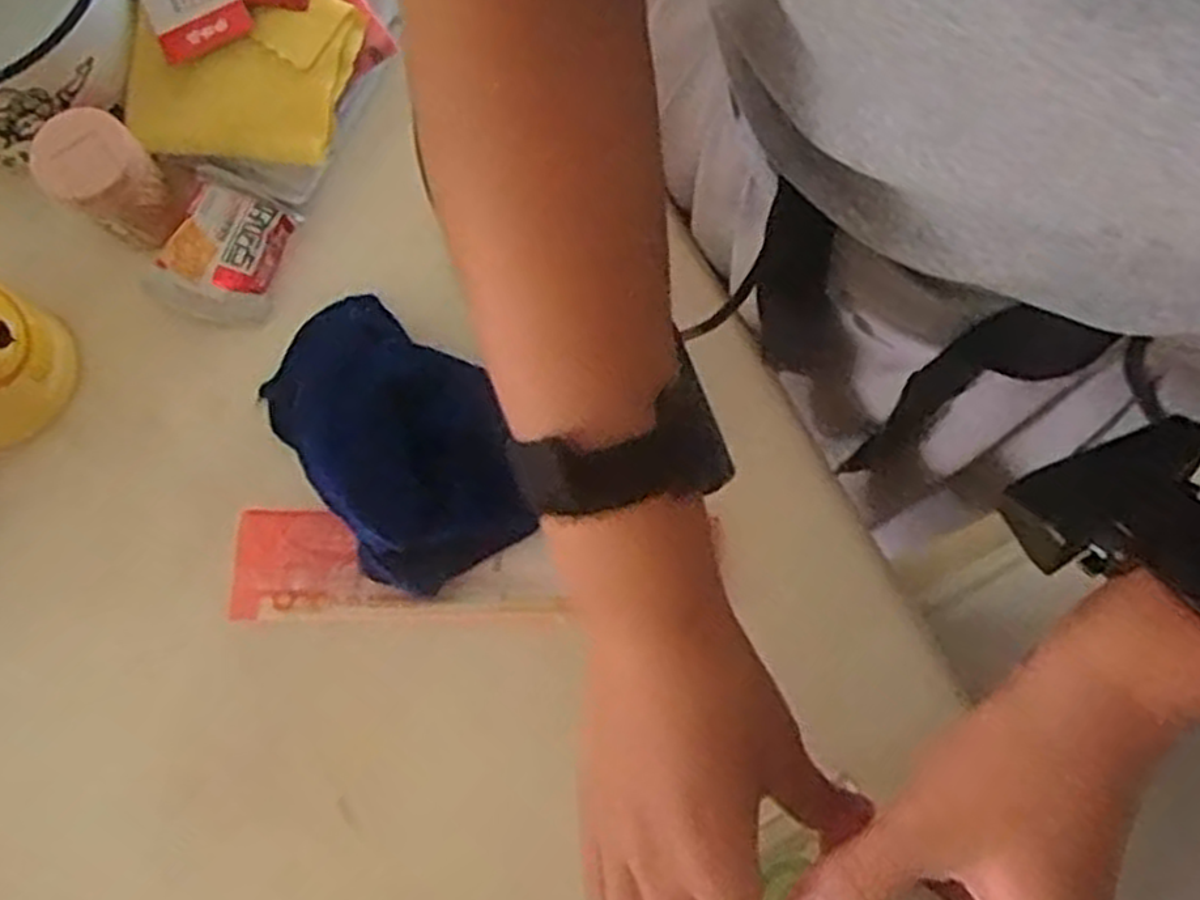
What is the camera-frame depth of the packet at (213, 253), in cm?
54.9
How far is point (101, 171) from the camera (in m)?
0.497
